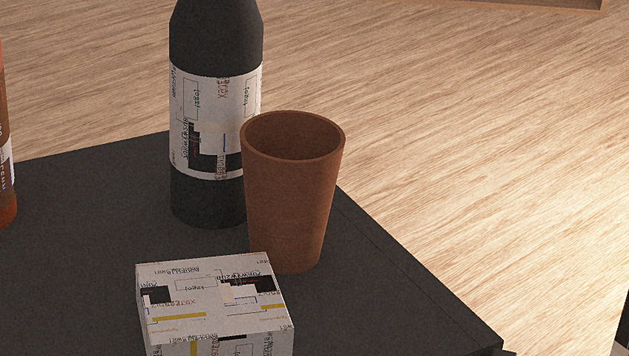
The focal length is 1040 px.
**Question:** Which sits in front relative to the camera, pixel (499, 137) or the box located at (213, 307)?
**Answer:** box located at (213, 307)

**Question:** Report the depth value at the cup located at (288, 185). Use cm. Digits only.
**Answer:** 62.8

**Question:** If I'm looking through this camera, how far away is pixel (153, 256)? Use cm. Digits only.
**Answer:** 67.9

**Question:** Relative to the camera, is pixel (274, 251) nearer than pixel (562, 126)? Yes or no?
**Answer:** Yes

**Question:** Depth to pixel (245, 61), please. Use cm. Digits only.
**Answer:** 65.2

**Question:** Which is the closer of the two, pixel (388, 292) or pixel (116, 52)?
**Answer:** pixel (388, 292)

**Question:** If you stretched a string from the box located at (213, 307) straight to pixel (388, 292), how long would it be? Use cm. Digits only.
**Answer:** 12.5

